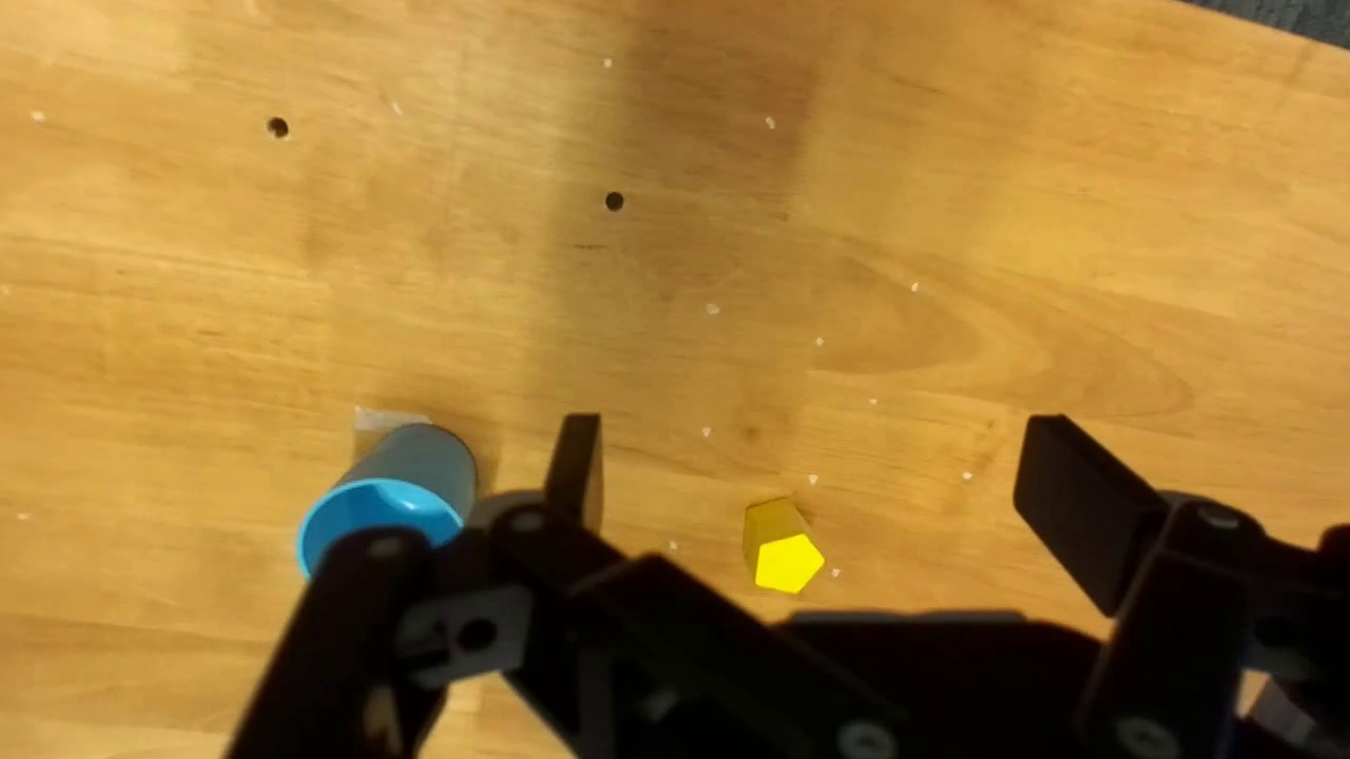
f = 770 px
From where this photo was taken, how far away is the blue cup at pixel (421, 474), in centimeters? 37 centimeters
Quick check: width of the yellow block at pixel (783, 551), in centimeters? 4 centimeters
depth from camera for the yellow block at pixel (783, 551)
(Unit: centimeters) 45 centimeters
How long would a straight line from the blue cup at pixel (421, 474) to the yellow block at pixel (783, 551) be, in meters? 0.21 meters
